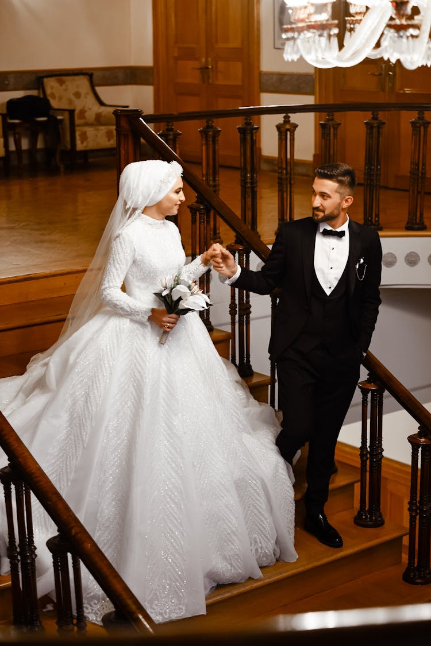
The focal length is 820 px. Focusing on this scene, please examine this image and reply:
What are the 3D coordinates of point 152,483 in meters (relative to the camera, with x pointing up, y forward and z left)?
(-0.57, 2.94, 0.22)

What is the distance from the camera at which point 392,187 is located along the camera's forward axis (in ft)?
27.9

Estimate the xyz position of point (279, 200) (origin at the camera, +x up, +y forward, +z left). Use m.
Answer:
(0.89, 5.98, -0.46)

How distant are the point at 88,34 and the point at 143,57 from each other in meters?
0.79

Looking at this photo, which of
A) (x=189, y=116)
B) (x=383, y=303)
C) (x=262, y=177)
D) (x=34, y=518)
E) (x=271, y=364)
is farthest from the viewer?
(x=262, y=177)

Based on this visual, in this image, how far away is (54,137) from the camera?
988 cm

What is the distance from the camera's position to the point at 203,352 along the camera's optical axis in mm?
3389

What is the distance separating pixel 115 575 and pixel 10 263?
3458mm

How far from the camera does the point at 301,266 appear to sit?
3311 mm

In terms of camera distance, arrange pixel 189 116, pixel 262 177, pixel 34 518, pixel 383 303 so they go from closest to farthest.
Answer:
pixel 34 518 → pixel 189 116 → pixel 383 303 → pixel 262 177

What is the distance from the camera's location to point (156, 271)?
3.32 m

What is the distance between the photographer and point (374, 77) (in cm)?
841

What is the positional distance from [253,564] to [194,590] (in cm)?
35

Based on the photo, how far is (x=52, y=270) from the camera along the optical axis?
194 inches

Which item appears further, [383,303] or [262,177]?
[262,177]

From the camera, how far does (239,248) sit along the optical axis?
13.4 feet

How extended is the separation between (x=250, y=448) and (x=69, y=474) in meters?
0.76

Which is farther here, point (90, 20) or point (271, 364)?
point (90, 20)

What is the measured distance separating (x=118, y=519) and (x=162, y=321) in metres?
0.76

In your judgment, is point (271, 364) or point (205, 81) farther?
point (205, 81)

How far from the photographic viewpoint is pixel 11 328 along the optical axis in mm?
4492

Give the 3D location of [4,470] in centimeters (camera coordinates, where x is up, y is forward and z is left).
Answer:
(-42, 234, 60)

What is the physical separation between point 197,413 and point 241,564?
0.59 meters
